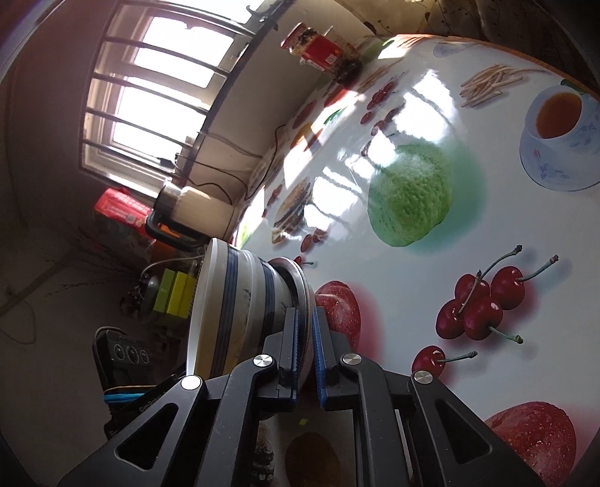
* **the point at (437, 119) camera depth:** 5.1 inches
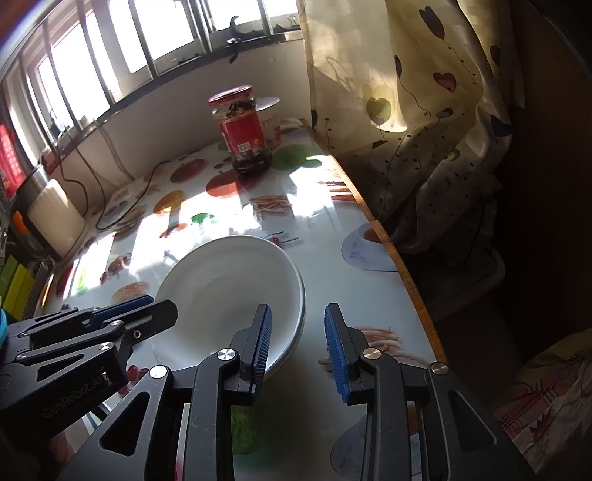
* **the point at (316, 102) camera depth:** 15.4 inches
